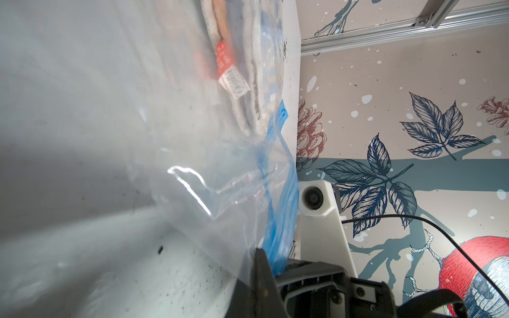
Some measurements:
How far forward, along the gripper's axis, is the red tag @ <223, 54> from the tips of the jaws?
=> 7.9 cm
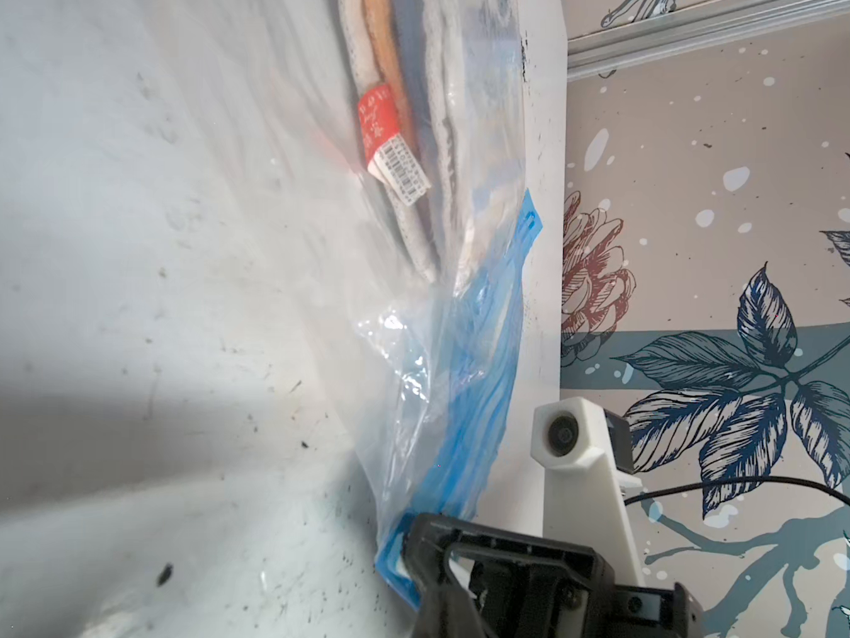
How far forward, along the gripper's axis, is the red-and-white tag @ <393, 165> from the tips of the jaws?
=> 10.5 cm
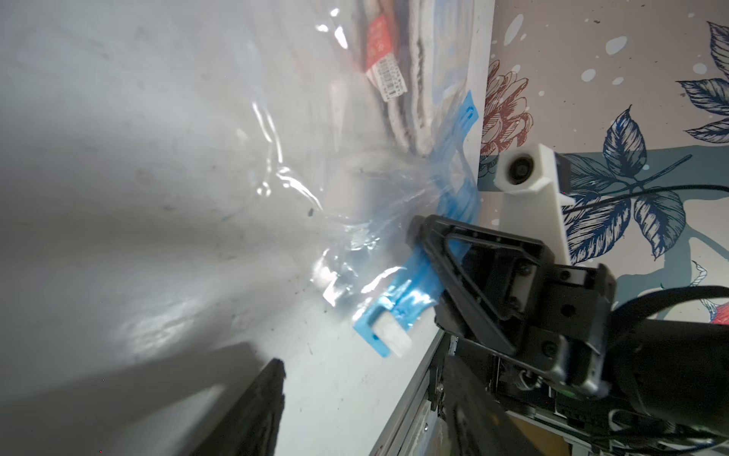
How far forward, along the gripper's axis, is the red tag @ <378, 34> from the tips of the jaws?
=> 9.7 cm
